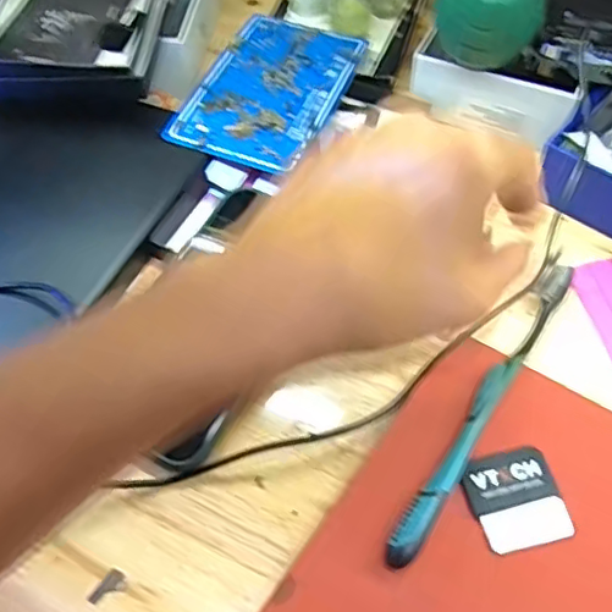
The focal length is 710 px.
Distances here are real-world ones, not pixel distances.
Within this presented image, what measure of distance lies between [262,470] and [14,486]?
0.147 m

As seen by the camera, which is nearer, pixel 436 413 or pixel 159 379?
pixel 159 379

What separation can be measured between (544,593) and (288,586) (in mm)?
105

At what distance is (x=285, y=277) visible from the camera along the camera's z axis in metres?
0.208

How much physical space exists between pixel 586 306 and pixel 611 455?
0.285 feet

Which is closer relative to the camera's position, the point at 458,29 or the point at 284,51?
the point at 458,29

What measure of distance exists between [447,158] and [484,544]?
176 mm

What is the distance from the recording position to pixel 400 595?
29.1 cm

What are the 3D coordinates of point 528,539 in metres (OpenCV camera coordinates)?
(0.096, 0.100, 0.304)

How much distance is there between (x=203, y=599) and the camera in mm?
305

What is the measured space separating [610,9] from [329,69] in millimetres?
185

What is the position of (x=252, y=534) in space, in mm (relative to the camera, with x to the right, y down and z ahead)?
(-24, 102, 318)

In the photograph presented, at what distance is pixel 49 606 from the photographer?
1.000 feet

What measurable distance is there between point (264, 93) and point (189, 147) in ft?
0.219

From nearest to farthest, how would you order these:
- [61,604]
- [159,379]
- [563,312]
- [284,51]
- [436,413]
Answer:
1. [159,379]
2. [61,604]
3. [436,413]
4. [563,312]
5. [284,51]

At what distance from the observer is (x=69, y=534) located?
32.2 centimetres

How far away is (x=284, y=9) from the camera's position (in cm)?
52.9

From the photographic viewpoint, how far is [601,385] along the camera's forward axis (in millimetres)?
350

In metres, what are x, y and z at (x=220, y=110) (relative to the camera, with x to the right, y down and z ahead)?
(-0.054, -0.124, 0.446)

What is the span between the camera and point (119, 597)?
1.007 feet

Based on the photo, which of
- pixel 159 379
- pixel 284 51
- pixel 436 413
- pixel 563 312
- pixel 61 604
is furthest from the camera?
pixel 284 51

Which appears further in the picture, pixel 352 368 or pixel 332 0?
pixel 332 0

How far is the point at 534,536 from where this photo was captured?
0.304 m
